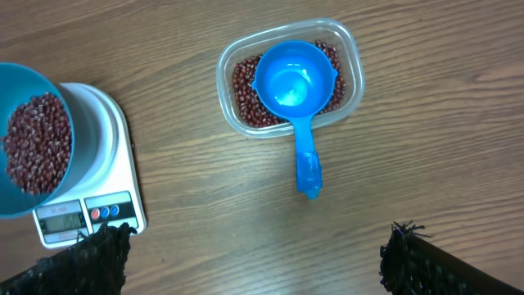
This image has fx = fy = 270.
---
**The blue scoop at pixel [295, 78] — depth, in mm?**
about 330mm

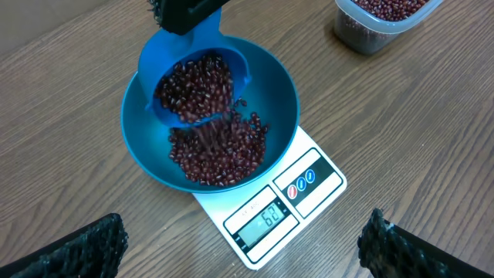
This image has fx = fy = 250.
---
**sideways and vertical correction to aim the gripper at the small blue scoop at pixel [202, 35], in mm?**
left 27mm, up 62mm

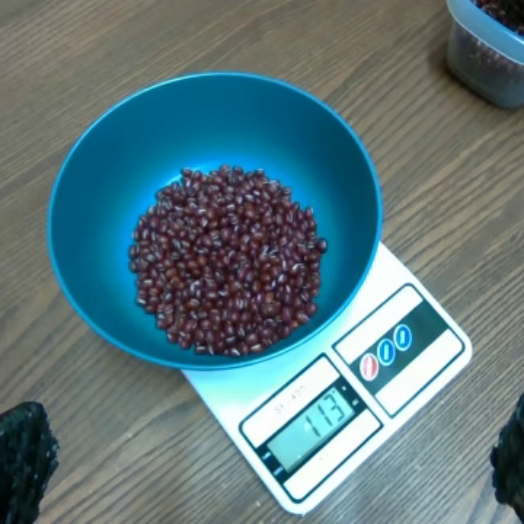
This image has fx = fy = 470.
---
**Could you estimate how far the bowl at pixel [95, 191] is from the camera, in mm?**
about 265mm

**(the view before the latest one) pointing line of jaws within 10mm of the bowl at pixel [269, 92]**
no

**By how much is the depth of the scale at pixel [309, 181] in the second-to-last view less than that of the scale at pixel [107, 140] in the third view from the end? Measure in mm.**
52mm

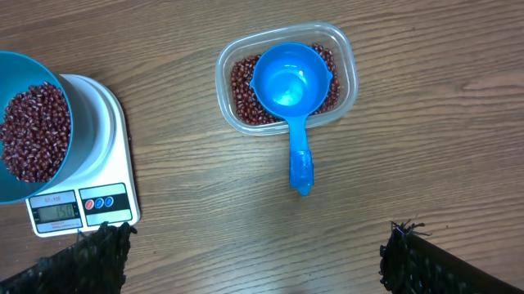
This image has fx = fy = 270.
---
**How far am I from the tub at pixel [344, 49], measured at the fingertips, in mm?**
about 271mm

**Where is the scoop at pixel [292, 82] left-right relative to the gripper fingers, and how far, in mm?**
right 39mm

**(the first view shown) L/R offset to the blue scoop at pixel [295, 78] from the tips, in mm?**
right 43mm

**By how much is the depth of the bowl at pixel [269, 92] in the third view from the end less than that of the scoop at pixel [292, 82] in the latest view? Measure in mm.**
57mm

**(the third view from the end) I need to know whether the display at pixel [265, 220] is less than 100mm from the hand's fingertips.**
no

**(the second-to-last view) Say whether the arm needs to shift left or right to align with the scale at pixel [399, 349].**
right

